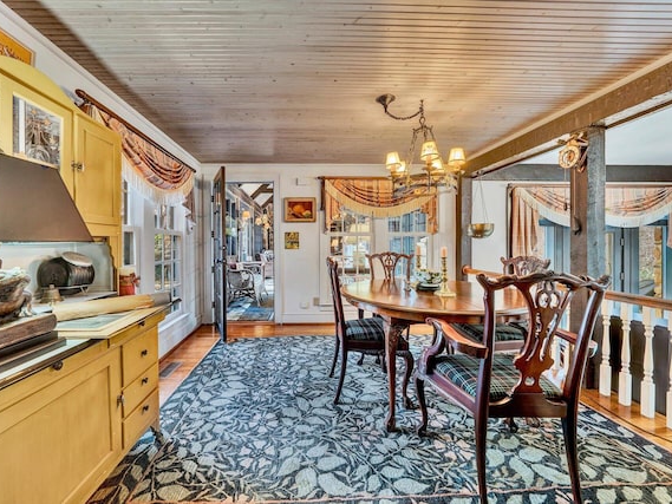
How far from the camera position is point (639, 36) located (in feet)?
6.28

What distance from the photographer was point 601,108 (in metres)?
2.59

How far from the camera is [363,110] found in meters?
2.89

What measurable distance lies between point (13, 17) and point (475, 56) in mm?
2502

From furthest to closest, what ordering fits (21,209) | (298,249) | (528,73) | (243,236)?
(243,236) > (298,249) > (528,73) > (21,209)

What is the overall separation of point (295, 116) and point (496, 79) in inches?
63.9

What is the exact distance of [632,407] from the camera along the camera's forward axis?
2.51m

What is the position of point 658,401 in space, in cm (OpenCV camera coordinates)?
(276, 129, 295)

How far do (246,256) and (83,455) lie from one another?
9.02 meters

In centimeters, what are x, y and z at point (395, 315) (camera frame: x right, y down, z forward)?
(35, 38, 202)

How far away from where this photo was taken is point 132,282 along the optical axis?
2.05 m

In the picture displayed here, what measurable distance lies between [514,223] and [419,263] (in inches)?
111

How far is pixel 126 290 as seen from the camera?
2.01m

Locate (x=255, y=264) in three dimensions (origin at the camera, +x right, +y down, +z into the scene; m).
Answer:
(-2.02, 0.32, 8.24)

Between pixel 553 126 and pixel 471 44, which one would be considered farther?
pixel 553 126

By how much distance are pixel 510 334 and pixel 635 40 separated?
6.42ft

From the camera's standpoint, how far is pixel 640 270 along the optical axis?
5550 millimetres

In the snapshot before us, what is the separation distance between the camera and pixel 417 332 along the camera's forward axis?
4.56 meters

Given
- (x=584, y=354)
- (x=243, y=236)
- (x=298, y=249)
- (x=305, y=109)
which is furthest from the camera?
(x=243, y=236)

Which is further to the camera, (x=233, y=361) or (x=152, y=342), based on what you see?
(x=233, y=361)

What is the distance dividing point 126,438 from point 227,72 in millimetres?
2210

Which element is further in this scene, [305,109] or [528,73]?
[305,109]

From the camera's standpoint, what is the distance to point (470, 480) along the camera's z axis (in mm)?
1683
